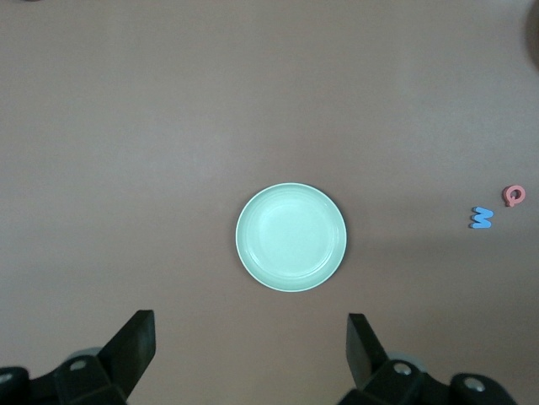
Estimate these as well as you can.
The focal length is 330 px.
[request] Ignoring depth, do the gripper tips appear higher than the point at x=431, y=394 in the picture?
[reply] Yes
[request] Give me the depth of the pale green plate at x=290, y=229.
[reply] About 606 millimetres
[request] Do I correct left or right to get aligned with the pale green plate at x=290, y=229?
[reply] Right
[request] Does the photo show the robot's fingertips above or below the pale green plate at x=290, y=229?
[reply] Below
